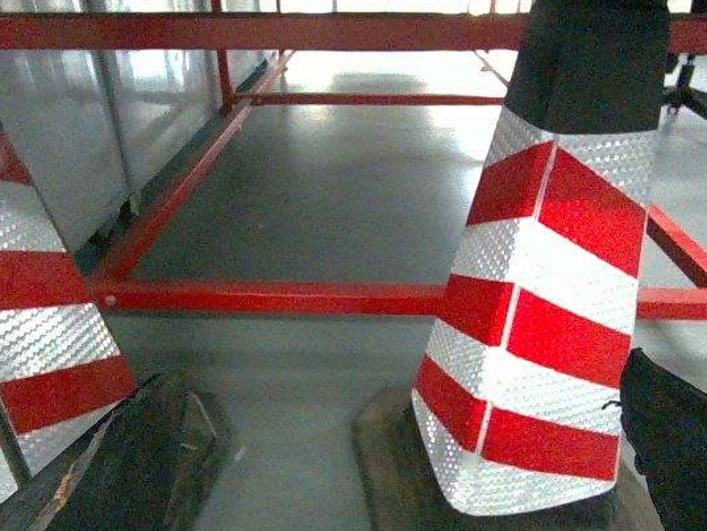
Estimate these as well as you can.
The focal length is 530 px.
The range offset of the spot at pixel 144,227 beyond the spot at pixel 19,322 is 59 cm.
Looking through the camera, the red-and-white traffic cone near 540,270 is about 47 cm away.
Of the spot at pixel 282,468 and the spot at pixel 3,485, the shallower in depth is the spot at pixel 3,485.
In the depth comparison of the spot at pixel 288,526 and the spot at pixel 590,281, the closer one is the spot at pixel 590,281.
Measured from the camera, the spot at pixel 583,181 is 45 cm away.
